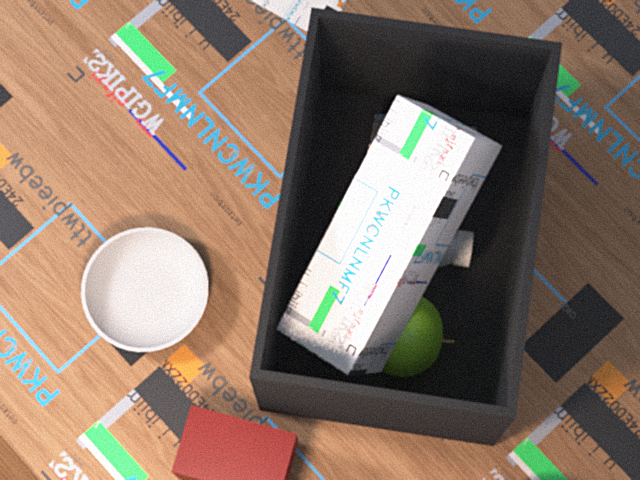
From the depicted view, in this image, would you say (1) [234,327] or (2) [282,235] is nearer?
(2) [282,235]

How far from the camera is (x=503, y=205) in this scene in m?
1.37

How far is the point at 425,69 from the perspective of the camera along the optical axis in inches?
51.57

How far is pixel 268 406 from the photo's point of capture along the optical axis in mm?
1295

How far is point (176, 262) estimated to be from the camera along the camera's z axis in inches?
53.29

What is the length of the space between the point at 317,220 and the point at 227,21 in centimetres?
20.5

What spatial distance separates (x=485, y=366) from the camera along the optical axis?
4.370 feet

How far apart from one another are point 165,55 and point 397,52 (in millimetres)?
240

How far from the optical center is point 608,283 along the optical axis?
53.25 inches

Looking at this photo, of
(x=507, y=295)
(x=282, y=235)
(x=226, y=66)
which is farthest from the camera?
(x=226, y=66)

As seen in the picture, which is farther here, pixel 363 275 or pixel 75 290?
pixel 75 290

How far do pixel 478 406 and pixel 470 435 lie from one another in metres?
0.13

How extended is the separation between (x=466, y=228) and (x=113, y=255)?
0.31 m

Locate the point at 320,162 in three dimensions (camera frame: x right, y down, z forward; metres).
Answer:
(0.000, -0.068, 1.379)

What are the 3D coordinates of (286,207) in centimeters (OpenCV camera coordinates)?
(-2.6, -2.5, 119.6)

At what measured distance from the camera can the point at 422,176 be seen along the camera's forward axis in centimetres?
119.0

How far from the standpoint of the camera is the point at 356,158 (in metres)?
1.38
